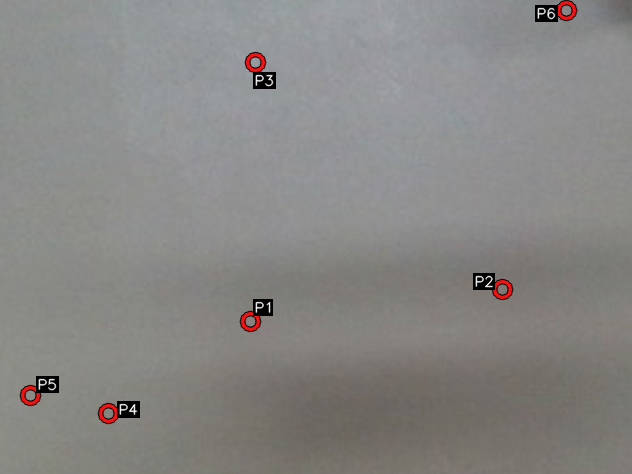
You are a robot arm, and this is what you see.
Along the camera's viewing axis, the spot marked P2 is 52.8 centimetres out.
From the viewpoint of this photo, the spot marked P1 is 53.8 centimetres away.
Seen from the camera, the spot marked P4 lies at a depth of 55.1 centimetres.
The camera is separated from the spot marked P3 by 51.8 centimetres.
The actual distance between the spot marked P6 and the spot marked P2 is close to 16.8 centimetres.
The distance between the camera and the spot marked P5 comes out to 55.2 centimetres.
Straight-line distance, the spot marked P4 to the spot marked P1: 10.5 centimetres.
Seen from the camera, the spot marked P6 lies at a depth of 50.4 centimetres.
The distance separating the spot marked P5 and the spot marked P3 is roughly 24.5 centimetres.
